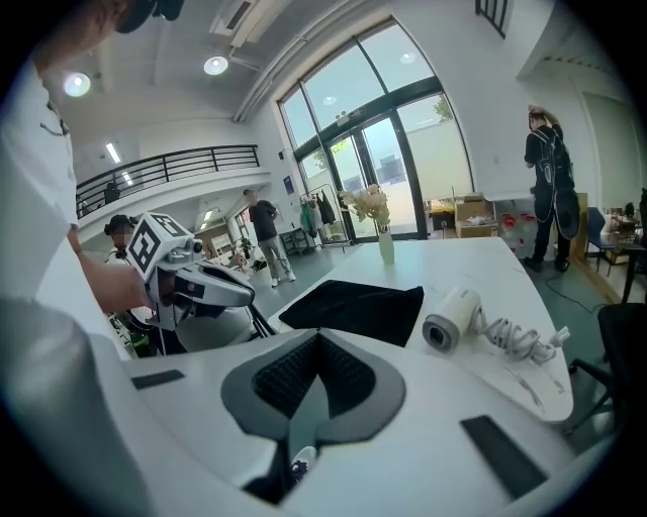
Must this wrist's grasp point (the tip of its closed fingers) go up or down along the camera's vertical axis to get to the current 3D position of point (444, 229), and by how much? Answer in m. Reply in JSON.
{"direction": "up", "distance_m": 0.436}

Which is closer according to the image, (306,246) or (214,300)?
(214,300)

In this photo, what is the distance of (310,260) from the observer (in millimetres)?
3561

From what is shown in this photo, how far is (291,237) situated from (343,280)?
3.81 metres

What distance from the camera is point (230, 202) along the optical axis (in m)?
4.79

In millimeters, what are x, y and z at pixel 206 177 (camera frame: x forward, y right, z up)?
(3061, -2872, 1929)

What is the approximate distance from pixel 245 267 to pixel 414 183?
4.75 metres

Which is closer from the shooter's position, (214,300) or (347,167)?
(214,300)

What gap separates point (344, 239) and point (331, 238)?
1.351 ft

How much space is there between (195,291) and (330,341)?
17.6 cm

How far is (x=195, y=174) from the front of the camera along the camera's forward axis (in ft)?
9.82

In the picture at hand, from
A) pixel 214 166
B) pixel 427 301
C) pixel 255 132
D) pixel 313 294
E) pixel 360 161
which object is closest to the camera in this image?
pixel 427 301

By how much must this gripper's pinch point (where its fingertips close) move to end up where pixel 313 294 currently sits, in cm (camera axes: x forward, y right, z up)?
(39.8, -1.7, -8.4)

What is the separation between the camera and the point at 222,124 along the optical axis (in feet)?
10.80

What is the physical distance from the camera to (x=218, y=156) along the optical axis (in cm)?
334.1

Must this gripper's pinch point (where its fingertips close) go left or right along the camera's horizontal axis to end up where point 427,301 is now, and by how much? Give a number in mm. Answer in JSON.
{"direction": "right", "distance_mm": 267}

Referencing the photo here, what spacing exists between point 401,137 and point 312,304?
3.11 metres

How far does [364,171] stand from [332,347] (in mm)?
3367

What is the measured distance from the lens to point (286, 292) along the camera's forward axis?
2374mm

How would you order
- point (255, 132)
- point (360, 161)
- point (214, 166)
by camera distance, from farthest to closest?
point (255, 132)
point (214, 166)
point (360, 161)

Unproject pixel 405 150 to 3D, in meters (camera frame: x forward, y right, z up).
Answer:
(2.176, 1.491, 1.812)

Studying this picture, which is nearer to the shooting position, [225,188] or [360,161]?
[360,161]

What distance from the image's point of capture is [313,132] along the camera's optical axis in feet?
10.19

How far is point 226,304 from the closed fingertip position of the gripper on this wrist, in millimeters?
134

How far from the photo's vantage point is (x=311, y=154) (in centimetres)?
342.3

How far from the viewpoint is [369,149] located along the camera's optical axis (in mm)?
2602

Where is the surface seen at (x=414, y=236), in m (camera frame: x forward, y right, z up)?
(2.685, 1.828, 0.332)
